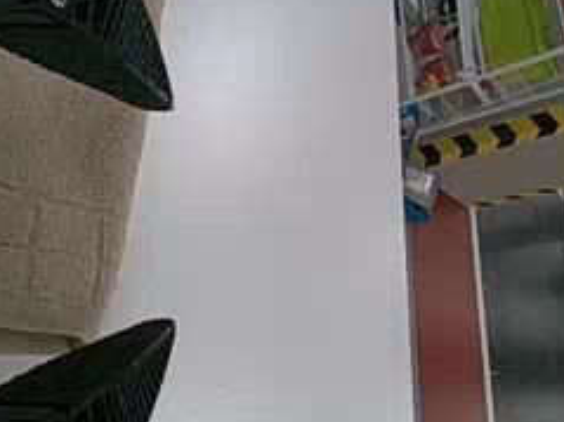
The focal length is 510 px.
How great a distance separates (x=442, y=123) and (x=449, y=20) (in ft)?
2.498

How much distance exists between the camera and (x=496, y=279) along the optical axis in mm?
3453

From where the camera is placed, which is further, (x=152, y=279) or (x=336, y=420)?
(x=336, y=420)

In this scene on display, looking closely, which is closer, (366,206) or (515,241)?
(366,206)

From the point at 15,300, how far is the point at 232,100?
8.37 inches

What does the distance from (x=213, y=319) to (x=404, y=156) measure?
203.9 centimetres

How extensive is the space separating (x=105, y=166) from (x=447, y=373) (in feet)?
8.763

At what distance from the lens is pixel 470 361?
2880 mm

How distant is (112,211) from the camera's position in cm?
30.1

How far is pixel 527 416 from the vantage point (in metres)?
3.341

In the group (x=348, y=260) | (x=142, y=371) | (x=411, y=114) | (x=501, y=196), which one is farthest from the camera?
(x=501, y=196)

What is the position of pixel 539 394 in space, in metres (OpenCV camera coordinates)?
(1.971, 1.423, 3.662)

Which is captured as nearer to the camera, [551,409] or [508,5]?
[508,5]

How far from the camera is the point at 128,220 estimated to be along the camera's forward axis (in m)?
0.310

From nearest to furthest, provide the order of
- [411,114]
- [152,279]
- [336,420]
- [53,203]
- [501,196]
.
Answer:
1. [53,203]
2. [152,279]
3. [336,420]
4. [411,114]
5. [501,196]

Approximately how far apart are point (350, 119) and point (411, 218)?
6.489 feet

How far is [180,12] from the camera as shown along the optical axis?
1.283 feet

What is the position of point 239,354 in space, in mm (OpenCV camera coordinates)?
(-28, 100, 365)

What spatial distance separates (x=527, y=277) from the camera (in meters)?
4.057

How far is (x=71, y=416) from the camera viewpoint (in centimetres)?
14.1

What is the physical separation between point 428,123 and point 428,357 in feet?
3.983

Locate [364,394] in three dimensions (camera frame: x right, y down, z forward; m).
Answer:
(0.077, 0.170, 0.466)

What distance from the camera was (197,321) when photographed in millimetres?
344
